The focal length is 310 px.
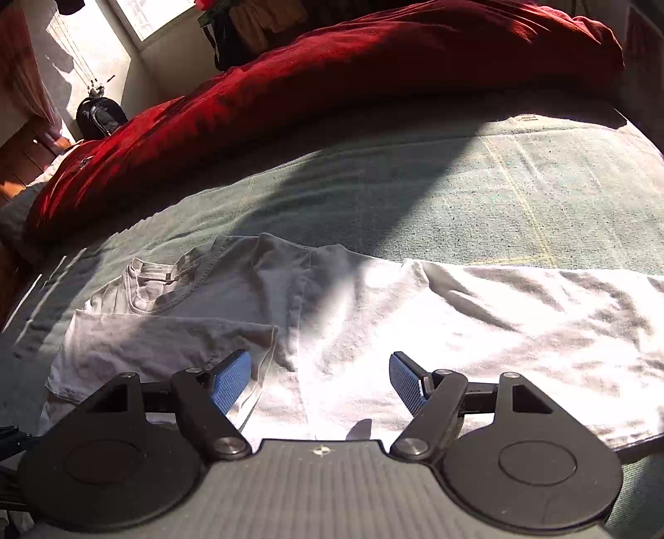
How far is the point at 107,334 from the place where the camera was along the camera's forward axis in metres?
0.33

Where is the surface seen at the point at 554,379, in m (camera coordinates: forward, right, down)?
(0.143, 0.143, 0.058)

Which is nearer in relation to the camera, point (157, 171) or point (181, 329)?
point (181, 329)

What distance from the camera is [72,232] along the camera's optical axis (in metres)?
0.72

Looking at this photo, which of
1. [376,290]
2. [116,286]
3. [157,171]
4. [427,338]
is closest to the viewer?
[427,338]

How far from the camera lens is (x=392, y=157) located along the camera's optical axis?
327mm

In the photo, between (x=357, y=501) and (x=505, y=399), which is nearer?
(x=357, y=501)

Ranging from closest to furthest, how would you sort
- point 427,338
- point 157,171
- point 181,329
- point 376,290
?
point 427,338, point 376,290, point 181,329, point 157,171

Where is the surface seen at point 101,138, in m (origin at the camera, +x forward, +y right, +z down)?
(1.314, -1.277, -0.856)

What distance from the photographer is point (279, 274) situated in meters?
0.26

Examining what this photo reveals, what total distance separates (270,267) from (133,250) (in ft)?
1.11

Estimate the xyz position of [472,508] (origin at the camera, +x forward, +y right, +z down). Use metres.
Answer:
(0.037, 0.026, 0.038)

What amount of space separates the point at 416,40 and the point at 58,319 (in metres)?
0.81

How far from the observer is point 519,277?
0.19 metres

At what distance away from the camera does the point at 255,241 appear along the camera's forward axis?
301 mm

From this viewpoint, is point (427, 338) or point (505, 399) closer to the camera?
point (505, 399)

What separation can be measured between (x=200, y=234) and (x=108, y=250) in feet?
1.01

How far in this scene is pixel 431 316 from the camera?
202mm

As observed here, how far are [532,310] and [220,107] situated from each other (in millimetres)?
552

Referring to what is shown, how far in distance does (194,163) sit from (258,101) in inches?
6.82

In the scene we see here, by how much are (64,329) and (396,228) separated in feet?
1.87

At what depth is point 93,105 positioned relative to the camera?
1.23m

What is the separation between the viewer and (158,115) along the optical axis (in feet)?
2.60
